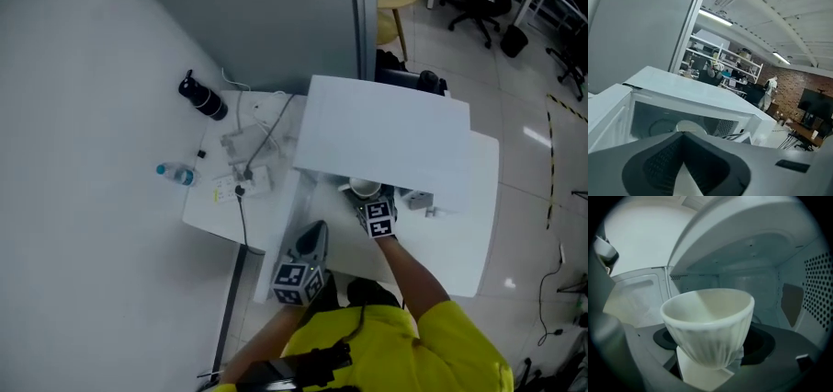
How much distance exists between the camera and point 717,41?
4152 mm

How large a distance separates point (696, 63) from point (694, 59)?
0.125m

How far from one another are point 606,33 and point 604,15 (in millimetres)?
99

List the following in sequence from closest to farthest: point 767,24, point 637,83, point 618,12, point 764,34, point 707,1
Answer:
point 637,83
point 618,12
point 707,1
point 767,24
point 764,34

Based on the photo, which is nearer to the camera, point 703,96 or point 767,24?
point 703,96

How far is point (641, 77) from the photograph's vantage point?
0.710 feet

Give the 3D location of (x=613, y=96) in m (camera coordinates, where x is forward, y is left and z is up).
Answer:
(0.108, 0.131, -0.003)

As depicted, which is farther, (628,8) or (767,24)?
(767,24)

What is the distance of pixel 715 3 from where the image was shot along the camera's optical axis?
7.518 feet

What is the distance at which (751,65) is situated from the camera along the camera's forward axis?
419.8cm

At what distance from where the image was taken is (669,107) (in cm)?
20.9

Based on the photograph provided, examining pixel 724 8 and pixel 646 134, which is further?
pixel 724 8

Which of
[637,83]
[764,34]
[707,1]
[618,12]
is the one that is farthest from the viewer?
[764,34]

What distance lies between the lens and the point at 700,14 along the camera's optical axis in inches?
118.31

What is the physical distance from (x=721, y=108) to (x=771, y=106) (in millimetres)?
5284

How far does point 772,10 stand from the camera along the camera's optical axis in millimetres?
1883

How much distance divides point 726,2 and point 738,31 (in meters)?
1.430

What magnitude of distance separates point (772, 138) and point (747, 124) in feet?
10.884

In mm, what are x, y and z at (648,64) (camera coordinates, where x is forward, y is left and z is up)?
(482, 331, 174)

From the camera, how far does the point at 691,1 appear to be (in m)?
0.445

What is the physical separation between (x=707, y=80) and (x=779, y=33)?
115.81 inches

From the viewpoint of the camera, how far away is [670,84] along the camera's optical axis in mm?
267

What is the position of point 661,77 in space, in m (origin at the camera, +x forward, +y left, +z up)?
(0.287, 0.144, 0.057)
